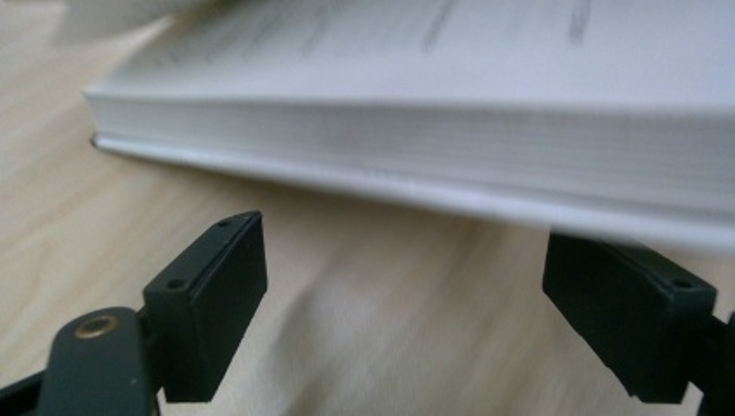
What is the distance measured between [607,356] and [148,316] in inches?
3.34

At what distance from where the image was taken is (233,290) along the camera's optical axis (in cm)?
7.5

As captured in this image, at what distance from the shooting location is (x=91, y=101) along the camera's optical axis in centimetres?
16.0

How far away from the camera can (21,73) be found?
190mm

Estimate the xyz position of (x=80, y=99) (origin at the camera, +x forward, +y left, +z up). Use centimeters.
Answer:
(18.0, 13.8, 5.2)

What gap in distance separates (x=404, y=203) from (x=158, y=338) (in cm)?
10.2

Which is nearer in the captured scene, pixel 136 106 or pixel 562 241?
pixel 562 241

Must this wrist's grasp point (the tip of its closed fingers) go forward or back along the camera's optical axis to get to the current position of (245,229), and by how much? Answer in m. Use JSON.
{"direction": "back", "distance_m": 0.030}

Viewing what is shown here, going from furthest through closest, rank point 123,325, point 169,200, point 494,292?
point 169,200, point 494,292, point 123,325

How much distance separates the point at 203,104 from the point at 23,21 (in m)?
0.181

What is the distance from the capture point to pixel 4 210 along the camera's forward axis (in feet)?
0.489

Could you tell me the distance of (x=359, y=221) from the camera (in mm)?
144

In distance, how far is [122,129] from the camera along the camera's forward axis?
155mm

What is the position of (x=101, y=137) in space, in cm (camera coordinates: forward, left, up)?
(16.4, 11.7, 3.1)

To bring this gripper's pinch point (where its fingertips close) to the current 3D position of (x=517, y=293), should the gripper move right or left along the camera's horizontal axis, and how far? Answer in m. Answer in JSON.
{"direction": "right", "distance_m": 0.041}

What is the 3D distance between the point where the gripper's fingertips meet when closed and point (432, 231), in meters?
0.031

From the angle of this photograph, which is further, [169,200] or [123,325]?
[169,200]

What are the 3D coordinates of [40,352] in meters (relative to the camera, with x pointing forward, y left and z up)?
(0.121, 0.106, -0.047)

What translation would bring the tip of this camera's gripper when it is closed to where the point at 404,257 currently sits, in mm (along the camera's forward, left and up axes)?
(22, -4, -10)

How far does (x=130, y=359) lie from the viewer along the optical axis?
0.167 ft

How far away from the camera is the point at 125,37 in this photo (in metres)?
0.204

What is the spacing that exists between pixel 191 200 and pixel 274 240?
40 millimetres

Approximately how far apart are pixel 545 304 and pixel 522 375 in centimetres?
2.5

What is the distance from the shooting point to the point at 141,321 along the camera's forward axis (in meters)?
0.064

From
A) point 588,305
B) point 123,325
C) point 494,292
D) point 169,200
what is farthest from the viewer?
point 169,200

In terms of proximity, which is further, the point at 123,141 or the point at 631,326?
the point at 123,141

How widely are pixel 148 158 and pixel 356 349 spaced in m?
0.120
